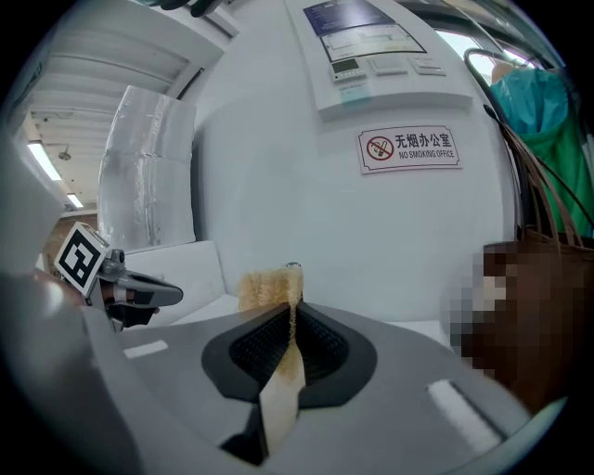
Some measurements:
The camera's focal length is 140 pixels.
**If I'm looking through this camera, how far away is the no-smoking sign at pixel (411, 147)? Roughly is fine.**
9 inches

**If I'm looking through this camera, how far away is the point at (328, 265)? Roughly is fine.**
14 inches

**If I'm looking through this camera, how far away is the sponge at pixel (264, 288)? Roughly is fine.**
5 inches

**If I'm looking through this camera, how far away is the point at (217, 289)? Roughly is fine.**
20 inches

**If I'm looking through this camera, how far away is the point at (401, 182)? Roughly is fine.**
10 inches

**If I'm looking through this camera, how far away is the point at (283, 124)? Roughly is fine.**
15 inches

